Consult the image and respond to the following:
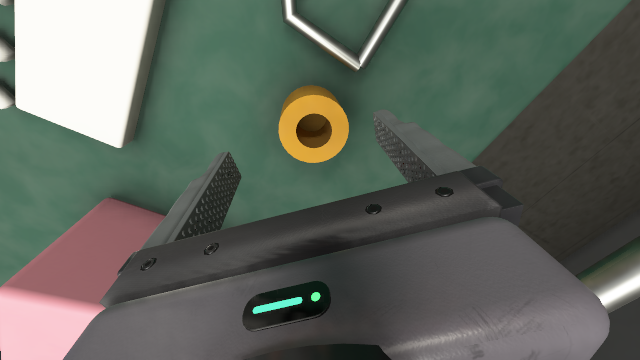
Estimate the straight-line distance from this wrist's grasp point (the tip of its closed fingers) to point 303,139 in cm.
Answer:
7.5

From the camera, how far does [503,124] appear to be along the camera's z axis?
0.304m

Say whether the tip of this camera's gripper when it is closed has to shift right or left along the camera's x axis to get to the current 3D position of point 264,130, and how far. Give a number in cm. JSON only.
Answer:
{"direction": "left", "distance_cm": 5.4}

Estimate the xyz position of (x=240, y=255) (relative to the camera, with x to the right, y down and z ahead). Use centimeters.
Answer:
(-2.2, 2.1, 6.7)

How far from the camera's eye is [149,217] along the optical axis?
0.312 meters

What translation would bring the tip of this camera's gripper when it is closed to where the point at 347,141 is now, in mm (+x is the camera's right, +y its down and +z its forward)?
(47, -22, 115)

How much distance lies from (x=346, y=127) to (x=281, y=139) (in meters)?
0.066

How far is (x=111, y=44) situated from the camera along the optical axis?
206 millimetres

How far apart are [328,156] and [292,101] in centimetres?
6.7

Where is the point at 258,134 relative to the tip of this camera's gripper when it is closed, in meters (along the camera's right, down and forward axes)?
(-0.061, -0.028, 0.101)

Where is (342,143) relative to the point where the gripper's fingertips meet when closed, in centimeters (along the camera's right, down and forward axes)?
(3.6, -1.1, 6.2)

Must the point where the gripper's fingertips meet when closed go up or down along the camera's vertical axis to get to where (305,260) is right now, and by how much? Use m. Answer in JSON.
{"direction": "down", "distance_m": 0.047}

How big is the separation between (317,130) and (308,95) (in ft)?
0.235

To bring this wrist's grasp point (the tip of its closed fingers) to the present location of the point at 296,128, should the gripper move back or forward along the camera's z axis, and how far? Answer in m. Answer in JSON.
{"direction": "forward", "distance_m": 0.069}

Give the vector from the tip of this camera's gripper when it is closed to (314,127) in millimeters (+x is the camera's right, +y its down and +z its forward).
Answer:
(6, -37, 102)

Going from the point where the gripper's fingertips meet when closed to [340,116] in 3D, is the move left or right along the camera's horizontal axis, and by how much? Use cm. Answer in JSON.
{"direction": "right", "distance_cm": 3.2}

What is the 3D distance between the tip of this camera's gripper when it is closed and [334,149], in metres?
0.070

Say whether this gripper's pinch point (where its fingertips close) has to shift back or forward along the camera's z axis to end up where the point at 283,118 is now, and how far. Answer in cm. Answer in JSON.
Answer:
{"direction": "forward", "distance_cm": 4.3}

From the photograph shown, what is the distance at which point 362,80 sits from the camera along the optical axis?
10.33 inches

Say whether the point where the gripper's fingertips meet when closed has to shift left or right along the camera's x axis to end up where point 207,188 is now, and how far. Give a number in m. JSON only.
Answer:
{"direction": "left", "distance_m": 0.052}
